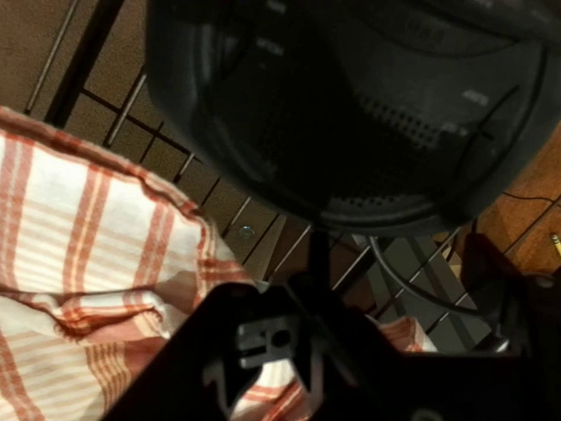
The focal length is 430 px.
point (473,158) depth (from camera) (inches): 5.1
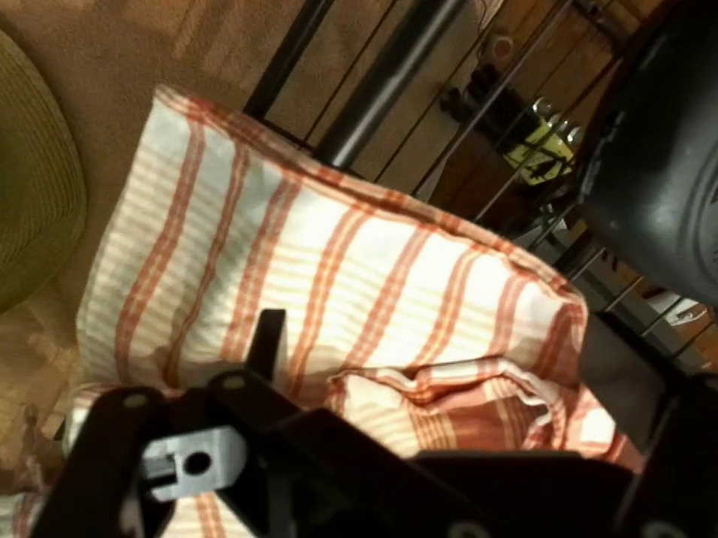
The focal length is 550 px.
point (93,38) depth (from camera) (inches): 17.0
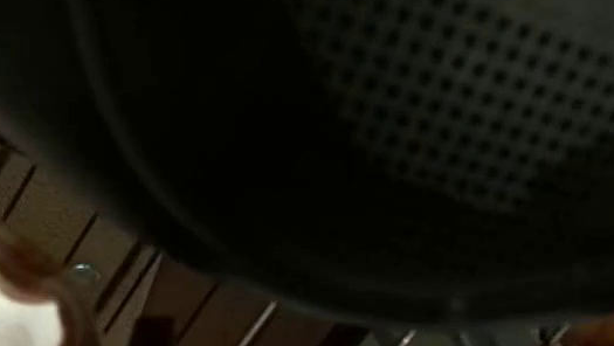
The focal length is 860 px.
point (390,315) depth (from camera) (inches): 4.7
